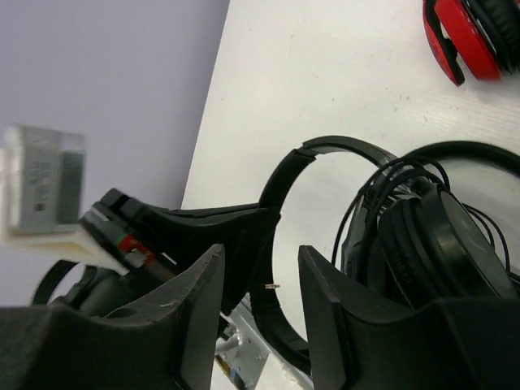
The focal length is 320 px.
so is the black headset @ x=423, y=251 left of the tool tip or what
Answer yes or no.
no
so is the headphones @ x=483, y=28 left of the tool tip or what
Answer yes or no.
no
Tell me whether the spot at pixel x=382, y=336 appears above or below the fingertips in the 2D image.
below
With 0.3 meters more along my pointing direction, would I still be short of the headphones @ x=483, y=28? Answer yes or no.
no
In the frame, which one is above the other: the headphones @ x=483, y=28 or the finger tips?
the headphones @ x=483, y=28
